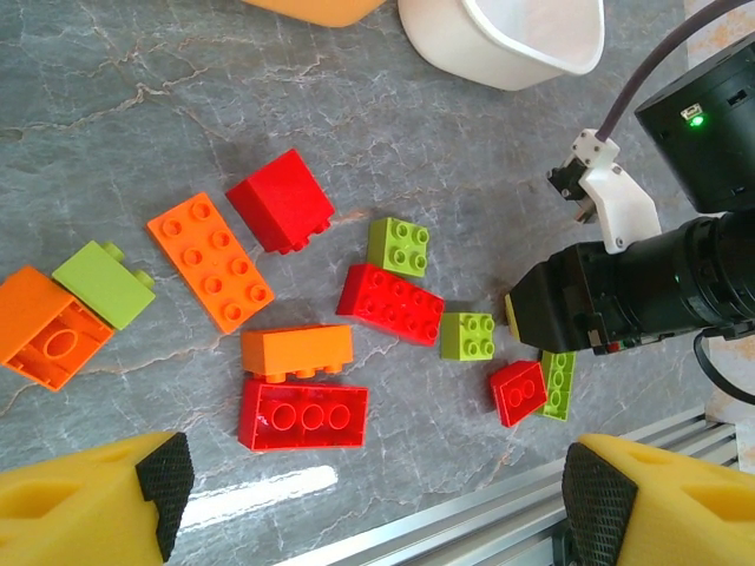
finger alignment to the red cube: left 2in, then up 0in
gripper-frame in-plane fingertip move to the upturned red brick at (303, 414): left 1in, then down 4in
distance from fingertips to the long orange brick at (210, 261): 6in
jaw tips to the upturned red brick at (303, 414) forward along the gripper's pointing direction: 4in
